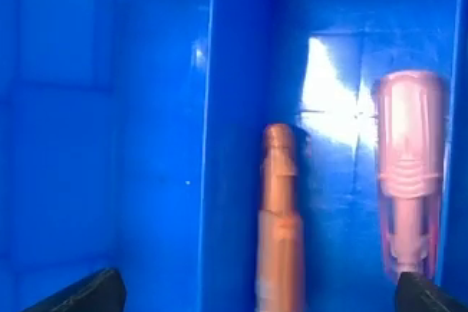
What forward advance puts the fingertips level with the blue tray @ (148,20)?
about 15.8 cm
Tell me the sideways distance I'd have to cover to line up with the blue tray @ (148,20).
left by 5.7 cm
